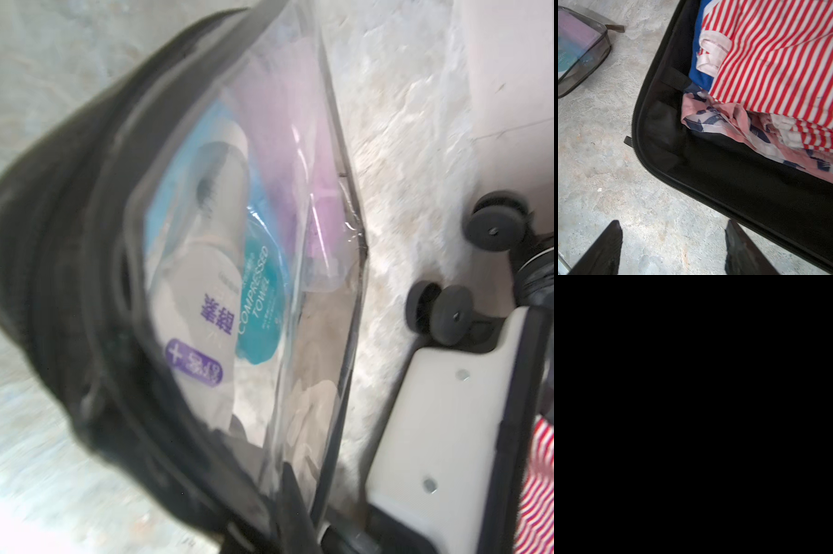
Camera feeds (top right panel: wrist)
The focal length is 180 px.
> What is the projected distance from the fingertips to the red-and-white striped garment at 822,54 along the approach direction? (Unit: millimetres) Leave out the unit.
152
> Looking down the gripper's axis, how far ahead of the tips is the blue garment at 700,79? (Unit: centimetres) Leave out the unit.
19.6
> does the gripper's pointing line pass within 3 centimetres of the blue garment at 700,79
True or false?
False
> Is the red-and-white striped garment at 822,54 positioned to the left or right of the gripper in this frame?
right
